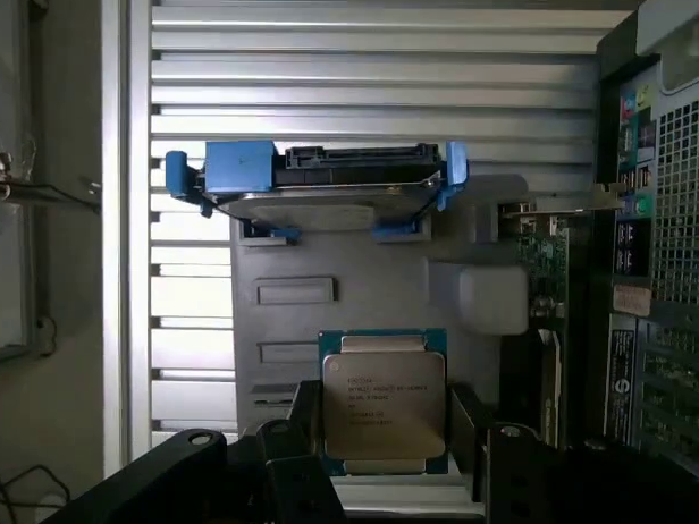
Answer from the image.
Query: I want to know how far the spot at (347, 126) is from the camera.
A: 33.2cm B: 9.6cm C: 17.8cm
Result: A: 33.2cm
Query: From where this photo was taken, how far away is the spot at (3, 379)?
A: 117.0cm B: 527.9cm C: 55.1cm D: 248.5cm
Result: A: 117.0cm
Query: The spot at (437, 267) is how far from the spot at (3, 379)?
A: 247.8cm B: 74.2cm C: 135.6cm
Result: C: 135.6cm
